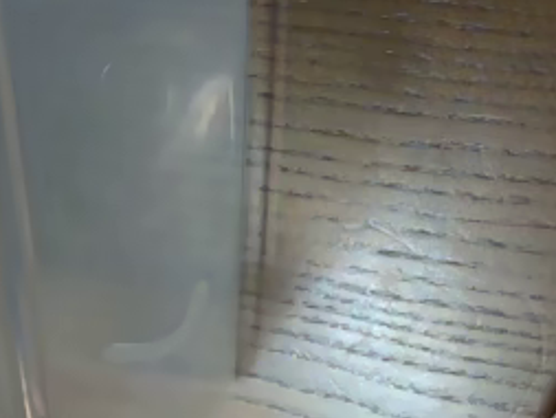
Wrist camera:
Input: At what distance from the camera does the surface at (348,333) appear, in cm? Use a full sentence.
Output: Along the camera's viewing axis, the surface at (348,333) is 17.0 centimeters out.
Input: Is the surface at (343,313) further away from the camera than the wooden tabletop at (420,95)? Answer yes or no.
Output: yes
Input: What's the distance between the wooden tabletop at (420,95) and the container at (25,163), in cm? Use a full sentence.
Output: The straight-line distance between the wooden tabletop at (420,95) and the container at (25,163) is 9.1 centimeters.
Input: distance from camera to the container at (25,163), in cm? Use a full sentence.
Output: From the viewpoint of this photo, the container at (25,163) is 17.1 centimeters away.
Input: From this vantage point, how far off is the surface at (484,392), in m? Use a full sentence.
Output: The surface at (484,392) is at a depth of 0.164 meters.
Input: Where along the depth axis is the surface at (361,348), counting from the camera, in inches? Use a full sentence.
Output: The surface at (361,348) lies at roughly 6.7 inches from the camera.
